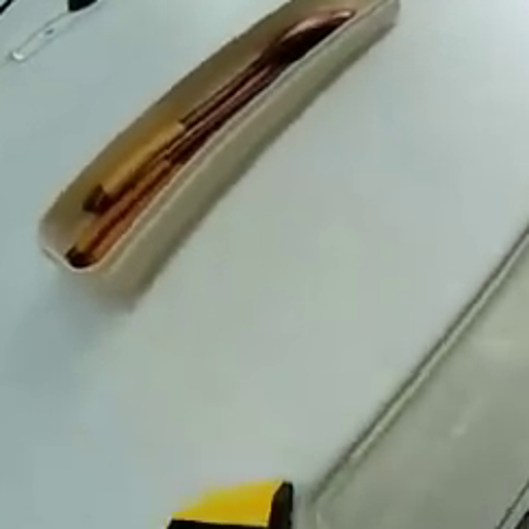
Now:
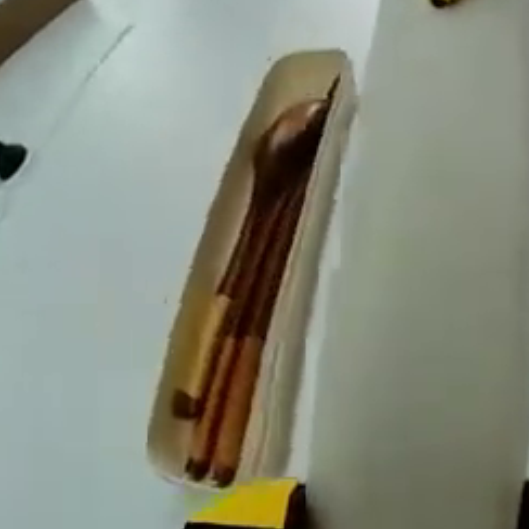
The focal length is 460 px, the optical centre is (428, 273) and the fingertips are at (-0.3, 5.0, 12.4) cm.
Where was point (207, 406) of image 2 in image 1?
[114, 206]
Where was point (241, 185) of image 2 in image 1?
[251, 50]
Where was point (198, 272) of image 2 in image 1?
[171, 100]
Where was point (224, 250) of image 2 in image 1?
[205, 93]
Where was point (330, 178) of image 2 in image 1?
[327, 72]
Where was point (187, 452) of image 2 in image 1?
[77, 238]
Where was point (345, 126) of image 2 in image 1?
[368, 39]
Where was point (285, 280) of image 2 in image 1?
[225, 128]
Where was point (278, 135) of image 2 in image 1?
[304, 24]
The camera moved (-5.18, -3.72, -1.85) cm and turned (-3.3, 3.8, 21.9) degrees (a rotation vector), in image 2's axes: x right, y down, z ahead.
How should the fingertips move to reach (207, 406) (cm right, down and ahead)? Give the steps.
Match in image 1: (114, 206)
Lens distortion: too large to triangulate
Depth by eye ≈ 16.3 cm
Right of the camera ≈ -8.8 cm
Down from the camera ≈ 5.3 cm
Offset = (right, down, depth) − fingertips = (-8.8, 5.3, 16.3) − (-0.3, 5.0, 12.4) = (-8.5, 0.3, 3.9) cm
Would the fingertips close on that exact spot? no
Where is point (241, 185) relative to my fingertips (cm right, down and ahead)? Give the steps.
Match in image 1: (251, 50)
Lens distortion: too large to triangulate
Depth by eye ≈ 21.0 cm
Right of the camera ≈ -9.2 cm
Down from the camera ≈ -4.3 cm
Offset = (right, down, depth) − fingertips = (-9.2, -4.3, 21.0) − (-0.3, 5.0, 12.4) = (-8.9, -9.3, 8.6) cm
Would the fingertips close on that exact spot? no
